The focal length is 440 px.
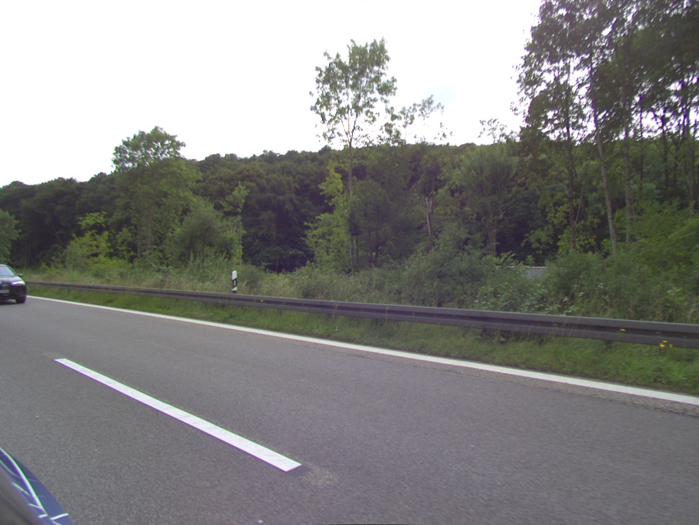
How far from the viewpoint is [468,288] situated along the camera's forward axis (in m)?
10.1

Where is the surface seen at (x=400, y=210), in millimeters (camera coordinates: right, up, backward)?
(3351, 3267, -28276)

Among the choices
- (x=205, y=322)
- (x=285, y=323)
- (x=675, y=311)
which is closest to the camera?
(x=675, y=311)

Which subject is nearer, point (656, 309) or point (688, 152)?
point (656, 309)

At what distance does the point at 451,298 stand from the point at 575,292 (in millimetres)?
2635

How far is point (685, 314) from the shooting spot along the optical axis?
23.1ft

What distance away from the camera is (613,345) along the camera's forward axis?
20.2 feet

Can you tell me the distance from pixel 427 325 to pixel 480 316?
139cm

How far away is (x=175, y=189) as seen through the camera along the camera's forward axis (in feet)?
195

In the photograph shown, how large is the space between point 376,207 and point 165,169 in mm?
40158

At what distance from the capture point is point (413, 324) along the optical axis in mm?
8291

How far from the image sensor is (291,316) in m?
11.0

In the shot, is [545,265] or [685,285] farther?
[545,265]

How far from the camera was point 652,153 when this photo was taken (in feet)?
64.3

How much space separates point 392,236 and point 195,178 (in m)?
37.6

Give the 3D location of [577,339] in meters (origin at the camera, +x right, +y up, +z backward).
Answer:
(3.54, -1.16, -6.61)

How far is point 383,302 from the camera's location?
993 cm

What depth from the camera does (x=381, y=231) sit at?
25990mm

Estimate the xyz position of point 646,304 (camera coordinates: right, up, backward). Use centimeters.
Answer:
(534, -74, -759)

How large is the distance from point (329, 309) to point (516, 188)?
19.8 meters

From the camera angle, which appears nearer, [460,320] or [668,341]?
[668,341]

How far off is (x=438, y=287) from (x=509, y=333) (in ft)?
10.8

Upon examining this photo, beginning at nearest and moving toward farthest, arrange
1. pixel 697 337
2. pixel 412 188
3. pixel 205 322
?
1. pixel 697 337
2. pixel 205 322
3. pixel 412 188
